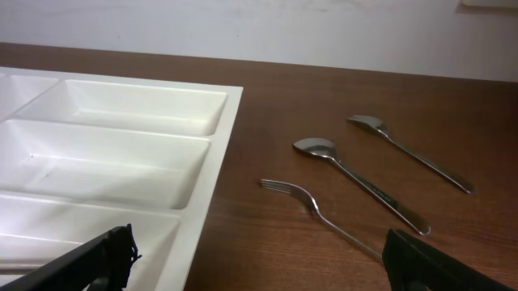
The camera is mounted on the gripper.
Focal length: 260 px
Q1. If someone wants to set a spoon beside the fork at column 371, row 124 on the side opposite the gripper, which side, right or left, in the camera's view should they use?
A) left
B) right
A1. B

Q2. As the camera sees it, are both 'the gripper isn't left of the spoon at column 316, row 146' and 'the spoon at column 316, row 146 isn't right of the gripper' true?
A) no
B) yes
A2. A

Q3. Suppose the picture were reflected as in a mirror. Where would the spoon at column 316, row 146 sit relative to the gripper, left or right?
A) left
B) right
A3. A

